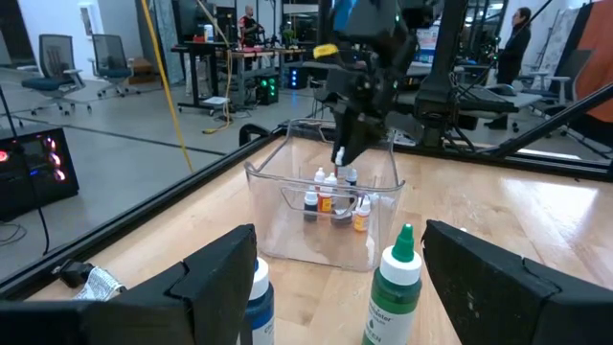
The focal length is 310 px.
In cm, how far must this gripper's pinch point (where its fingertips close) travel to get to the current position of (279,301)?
22.3

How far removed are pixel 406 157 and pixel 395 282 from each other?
0.534 metres

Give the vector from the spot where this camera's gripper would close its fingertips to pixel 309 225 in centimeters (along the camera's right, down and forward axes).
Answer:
(-0.9, 3.7, 24.0)

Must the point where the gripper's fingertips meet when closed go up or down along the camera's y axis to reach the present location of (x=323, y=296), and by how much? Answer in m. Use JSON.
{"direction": "down", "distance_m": 0.102}

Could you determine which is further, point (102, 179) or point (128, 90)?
point (128, 90)

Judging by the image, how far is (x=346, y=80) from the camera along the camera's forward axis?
394mm

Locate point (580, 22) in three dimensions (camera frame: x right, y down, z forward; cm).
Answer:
(295.2, -166.5, 333.9)

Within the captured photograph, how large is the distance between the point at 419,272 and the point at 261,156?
496 millimetres

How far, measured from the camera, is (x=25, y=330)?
35 mm

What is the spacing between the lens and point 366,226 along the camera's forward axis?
32.9 cm

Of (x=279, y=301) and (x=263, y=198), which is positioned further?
(x=263, y=198)

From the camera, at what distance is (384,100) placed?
16.78 inches

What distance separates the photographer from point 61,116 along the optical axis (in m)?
3.584

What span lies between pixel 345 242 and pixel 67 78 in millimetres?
4528

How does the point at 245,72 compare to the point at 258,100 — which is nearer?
the point at 245,72

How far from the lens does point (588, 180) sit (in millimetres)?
623

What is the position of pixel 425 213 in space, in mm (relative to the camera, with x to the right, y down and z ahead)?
(179, 57, 476)

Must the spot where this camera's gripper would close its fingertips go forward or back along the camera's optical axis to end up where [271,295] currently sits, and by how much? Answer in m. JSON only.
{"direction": "forward", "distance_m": 0.109}

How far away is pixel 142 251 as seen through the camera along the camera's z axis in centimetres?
36.0

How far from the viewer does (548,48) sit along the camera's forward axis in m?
3.475

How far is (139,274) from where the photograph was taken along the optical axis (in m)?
0.326

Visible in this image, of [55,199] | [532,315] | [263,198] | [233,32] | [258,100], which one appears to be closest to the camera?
[532,315]

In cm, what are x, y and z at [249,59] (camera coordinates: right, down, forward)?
(-69.7, -135.6, 361.9)

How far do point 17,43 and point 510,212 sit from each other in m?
5.793

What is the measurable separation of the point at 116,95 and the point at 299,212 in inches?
197.54

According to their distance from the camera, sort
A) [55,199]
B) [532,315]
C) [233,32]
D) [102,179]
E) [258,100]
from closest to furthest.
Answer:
[532,315]
[55,199]
[102,179]
[233,32]
[258,100]

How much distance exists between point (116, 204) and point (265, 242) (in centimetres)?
198.2
